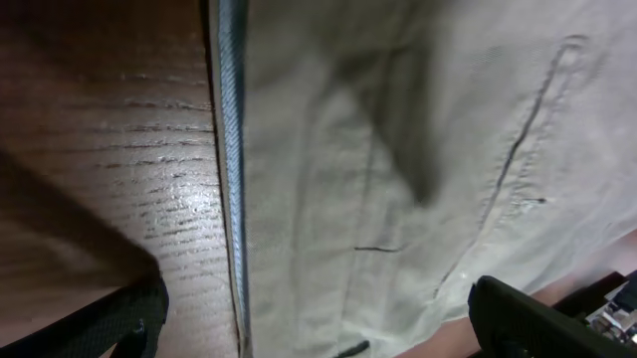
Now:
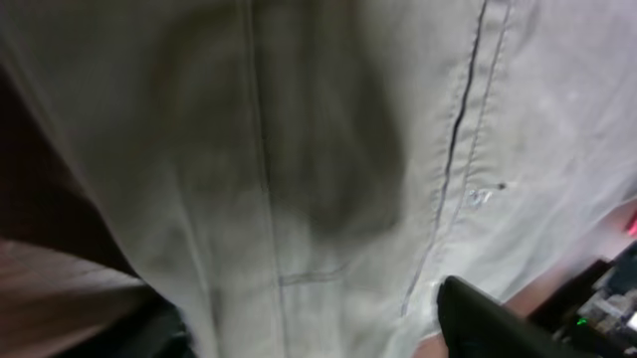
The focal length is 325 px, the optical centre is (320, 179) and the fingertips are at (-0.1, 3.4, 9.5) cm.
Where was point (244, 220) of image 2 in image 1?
[342, 203]
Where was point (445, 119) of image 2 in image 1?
[506, 142]
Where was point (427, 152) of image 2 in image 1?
[486, 166]
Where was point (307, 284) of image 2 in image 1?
[374, 252]
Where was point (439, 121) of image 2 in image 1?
[501, 143]
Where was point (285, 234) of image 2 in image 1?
[368, 216]
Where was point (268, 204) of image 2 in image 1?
[362, 195]
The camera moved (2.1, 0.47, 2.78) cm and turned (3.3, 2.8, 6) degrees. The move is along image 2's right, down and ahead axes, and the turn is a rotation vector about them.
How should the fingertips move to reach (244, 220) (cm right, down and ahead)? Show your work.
In image 1: (342, 203)
Lens distortion: small
With the camera's turn undone = (342, 203) rotated by (-3.3, -2.8, -6) degrees = (330, 220)
Disparity in x = 330 − 244 = 86 px
Pixels from centre = 330 − 320 = 10 px
Depth = (focal length × move right − pixels from centre × move ahead) / disparity = (325 × 2.1 − 10 × 2.78) / 86 = (682.5 − 27.8) / 86 = 654.7 / 86 = 7.6 cm
Right of the camera = (x − centre x) × depth / focal length = (244 − 320) × 7.6 / 325 = -1.8 cm
Down from the camera = (y − centre y) × depth / focal length = (220 − 179) × 7.6 / 325 = 1.0 cm
From the fingertips = (right, down, depth) − fingertips = (-1.8, 1.0, 7.6) − (-0.1, 3.4, 9.5) = (-1.7, -2.4, -1.9) cm
If I closed now, would that point be between the fingertips? no
